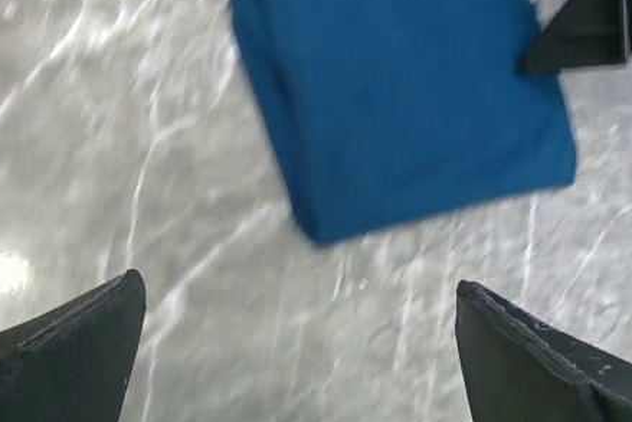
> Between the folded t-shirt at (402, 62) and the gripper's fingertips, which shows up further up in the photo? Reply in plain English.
In the photo, the folded t-shirt at (402, 62) appears further up.
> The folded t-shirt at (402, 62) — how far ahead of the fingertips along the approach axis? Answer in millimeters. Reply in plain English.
Only counting the approach direction, the folded t-shirt at (402, 62) is forward of the fingertip plane by 266 millimeters.
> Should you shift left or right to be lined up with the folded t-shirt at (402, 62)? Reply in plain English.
Compared with the jaws, the folded t-shirt at (402, 62) is off to the right.
